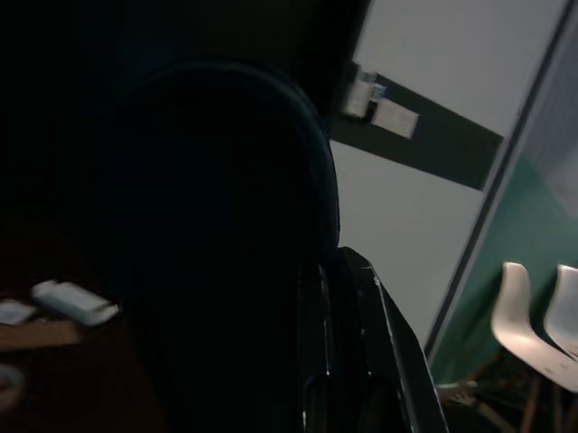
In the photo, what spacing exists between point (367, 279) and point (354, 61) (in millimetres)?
956

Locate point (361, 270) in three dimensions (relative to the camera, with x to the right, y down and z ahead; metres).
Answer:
(0.016, 0.012, 0.084)

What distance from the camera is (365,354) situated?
0.217 feet

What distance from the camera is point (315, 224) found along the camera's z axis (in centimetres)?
9.0

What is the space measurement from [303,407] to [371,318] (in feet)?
0.068

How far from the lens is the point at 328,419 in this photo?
0.066 meters

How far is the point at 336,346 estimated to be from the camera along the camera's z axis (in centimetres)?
7.4

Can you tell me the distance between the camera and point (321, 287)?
83mm

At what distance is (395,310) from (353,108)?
3.142 feet

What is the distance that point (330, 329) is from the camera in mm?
74

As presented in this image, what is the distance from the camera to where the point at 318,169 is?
86 millimetres

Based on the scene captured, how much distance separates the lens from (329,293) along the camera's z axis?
8.5cm

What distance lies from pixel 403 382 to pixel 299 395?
0.059 feet

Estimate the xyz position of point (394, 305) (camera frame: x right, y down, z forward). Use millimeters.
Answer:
(21, 19, 77)
